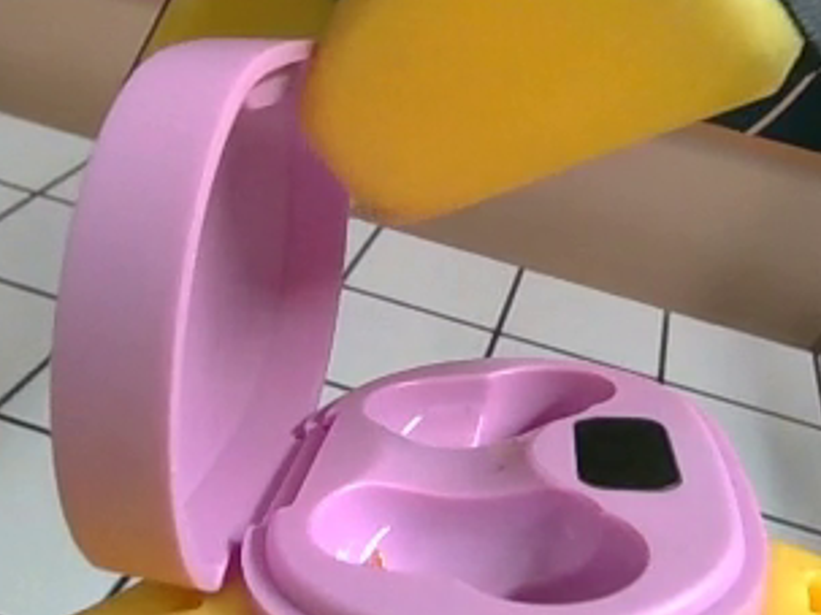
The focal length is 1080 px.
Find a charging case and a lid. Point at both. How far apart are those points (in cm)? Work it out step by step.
Charging case: at (499, 564), depth ≈ 8.3 cm
Lid: at (144, 491), depth ≈ 6.9 cm
Gap across the image ≈ 2.5 cm
Depth gap = 8.3 − 6.9 = 1.4 cm
Total distance = √(gap across the image² + depth gap²) = √(2.5² + 1.4²) = 2.9 cm
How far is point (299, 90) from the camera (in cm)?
9.3
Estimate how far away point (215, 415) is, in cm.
8.8
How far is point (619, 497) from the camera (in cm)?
8.2
